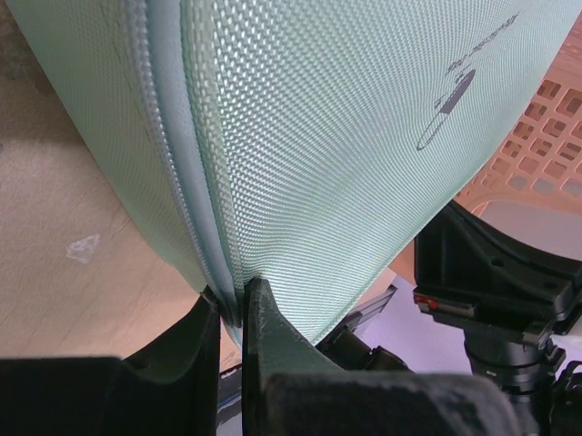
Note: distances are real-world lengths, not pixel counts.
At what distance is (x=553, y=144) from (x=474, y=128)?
0.725ft

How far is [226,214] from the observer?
97 millimetres

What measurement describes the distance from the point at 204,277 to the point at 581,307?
0.271 meters

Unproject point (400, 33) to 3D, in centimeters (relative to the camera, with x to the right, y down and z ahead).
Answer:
(3.0, -5.1, 10.9)

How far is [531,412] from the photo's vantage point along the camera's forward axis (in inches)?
11.57

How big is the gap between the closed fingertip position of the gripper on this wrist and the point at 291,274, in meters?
0.019

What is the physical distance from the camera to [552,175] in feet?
1.259

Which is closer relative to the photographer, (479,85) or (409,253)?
(479,85)

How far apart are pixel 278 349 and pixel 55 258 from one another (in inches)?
5.41

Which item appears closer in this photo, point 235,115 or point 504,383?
point 235,115

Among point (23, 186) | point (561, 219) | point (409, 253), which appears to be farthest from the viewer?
point (409, 253)

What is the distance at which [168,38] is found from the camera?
64 mm

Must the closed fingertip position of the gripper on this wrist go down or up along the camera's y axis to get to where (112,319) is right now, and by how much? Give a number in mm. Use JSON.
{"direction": "down", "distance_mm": 35}

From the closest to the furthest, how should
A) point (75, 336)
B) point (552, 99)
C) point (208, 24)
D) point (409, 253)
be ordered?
point (208, 24)
point (75, 336)
point (552, 99)
point (409, 253)

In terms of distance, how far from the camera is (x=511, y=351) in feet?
0.934

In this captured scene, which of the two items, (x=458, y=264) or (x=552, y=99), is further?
(x=552, y=99)

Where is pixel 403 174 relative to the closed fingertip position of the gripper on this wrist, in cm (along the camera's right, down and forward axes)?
(6.7, -4.5, 2.8)

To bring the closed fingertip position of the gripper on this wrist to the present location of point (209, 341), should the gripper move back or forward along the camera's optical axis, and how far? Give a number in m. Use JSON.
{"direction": "back", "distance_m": 0.061}

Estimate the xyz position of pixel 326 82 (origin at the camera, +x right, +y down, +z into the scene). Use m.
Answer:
(0.008, -0.034, 0.098)

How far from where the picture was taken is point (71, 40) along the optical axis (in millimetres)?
86

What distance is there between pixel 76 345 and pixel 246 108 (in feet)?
0.653

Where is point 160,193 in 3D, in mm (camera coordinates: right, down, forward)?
(-36, -7, 104)

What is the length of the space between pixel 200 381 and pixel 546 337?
0.896ft

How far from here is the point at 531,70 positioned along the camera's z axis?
0.720 feet

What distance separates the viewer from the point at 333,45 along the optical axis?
9.2 centimetres

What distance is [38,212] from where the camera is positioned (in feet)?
0.499

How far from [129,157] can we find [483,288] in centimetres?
26.8
